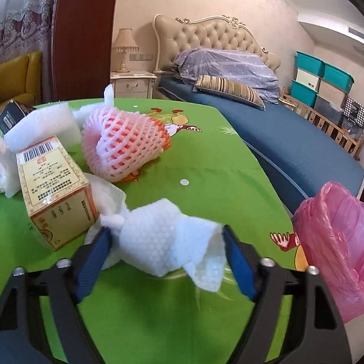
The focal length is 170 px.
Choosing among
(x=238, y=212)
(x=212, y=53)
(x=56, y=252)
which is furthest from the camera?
(x=212, y=53)

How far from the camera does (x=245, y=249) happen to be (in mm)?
85

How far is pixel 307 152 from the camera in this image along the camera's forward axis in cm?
72.3

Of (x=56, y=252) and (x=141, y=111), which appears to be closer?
(x=56, y=252)

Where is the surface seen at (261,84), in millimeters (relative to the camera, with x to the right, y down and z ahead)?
(870, -1038, 1494)

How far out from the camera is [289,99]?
8.265 feet

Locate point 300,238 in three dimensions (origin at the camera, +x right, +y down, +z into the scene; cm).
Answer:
(15.7, 7.2, 17.6)

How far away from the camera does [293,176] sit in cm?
57.6

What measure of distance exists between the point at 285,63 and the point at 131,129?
11.151 feet

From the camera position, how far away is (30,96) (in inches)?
32.84

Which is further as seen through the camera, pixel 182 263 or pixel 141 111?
pixel 141 111

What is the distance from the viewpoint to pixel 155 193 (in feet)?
0.57

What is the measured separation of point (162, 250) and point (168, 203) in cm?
3.1

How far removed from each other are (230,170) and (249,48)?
2.47 meters

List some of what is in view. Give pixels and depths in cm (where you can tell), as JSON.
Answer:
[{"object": "pink trash bag", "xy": [340, 246]}, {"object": "bed", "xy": [292, 140], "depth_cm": 78.4}, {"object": "lamp", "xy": [125, 50], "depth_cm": 129.9}, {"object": "pink net", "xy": [125, 143]}, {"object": "carton", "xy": [55, 190], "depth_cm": 9.3}, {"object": "crumpled white paper towel", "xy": [166, 244], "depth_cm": 9.9}]

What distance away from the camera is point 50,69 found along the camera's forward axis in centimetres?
101.6

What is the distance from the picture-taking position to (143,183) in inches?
7.18

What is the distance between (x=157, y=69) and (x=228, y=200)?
1.92 m
